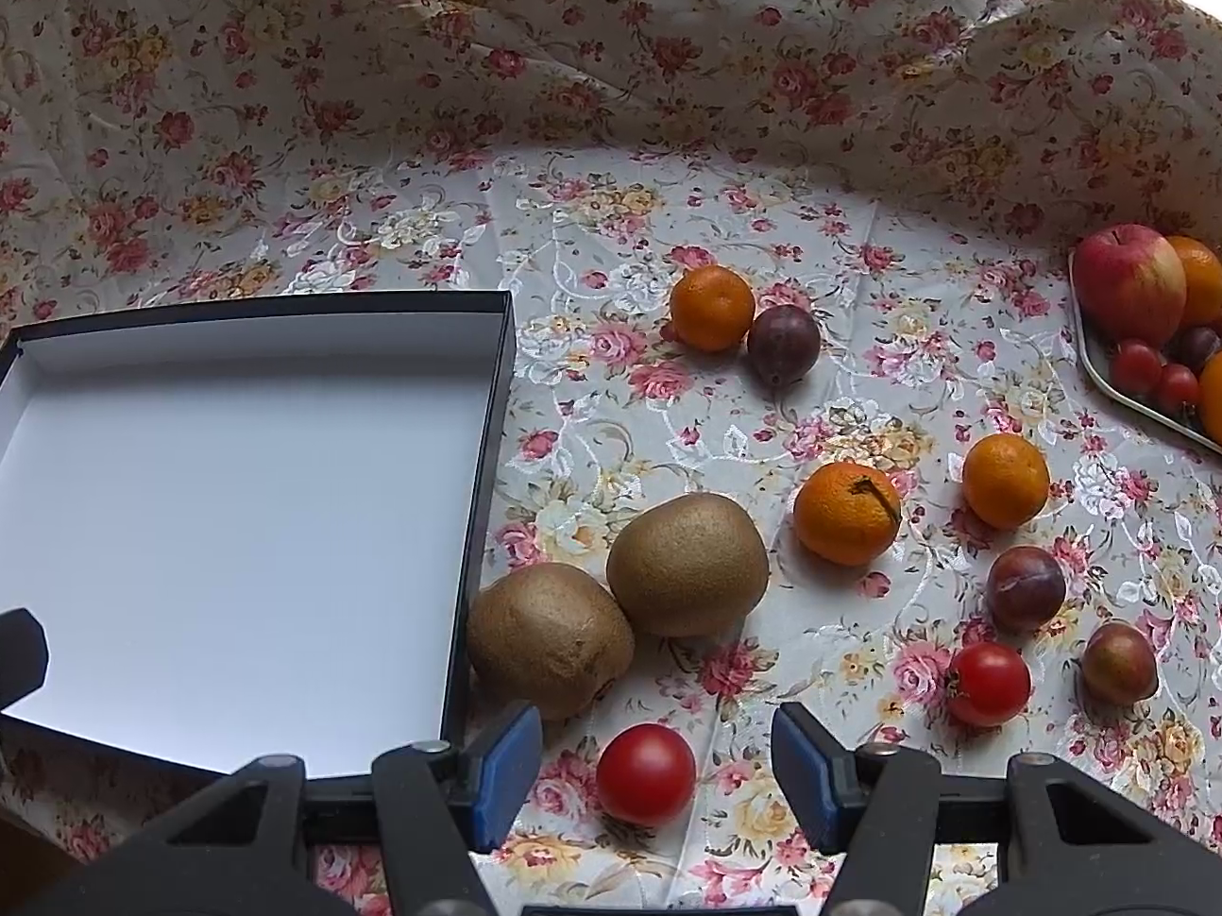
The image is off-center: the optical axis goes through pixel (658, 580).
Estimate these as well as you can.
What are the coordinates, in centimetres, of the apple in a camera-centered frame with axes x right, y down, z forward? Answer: (26.0, -14.7, 31.1)
